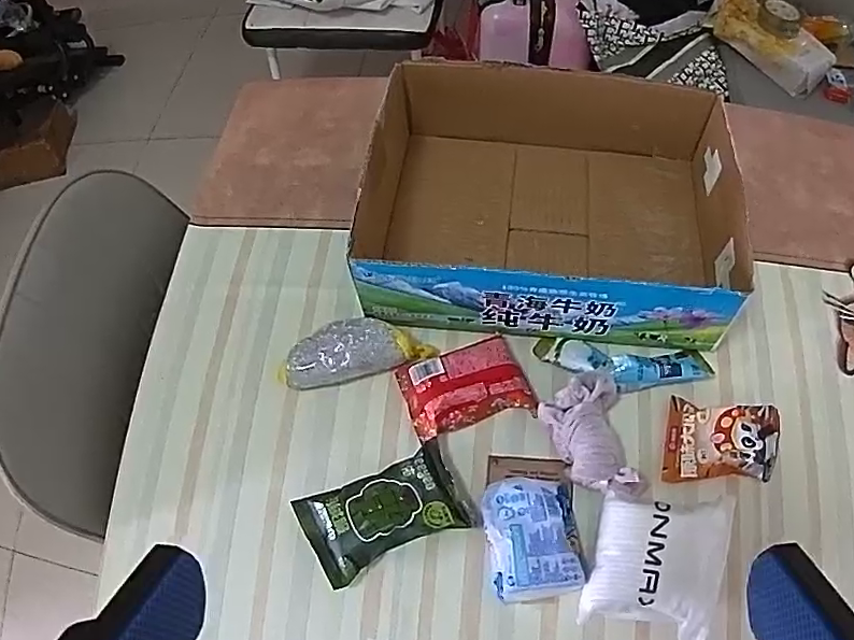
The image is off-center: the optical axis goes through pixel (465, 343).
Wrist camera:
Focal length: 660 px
- x, y, z in inches of the white packet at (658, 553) relative to the camera (x right, y forward, z up)?
= (5.5, 18.5, -5.9)
